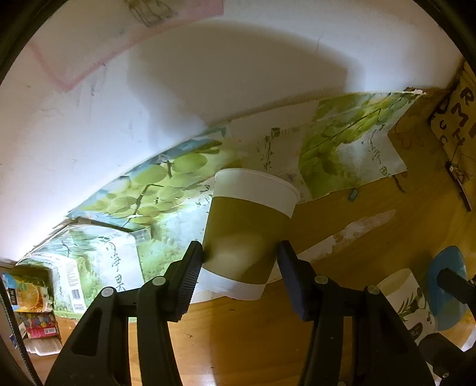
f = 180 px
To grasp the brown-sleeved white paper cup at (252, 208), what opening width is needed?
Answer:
51mm
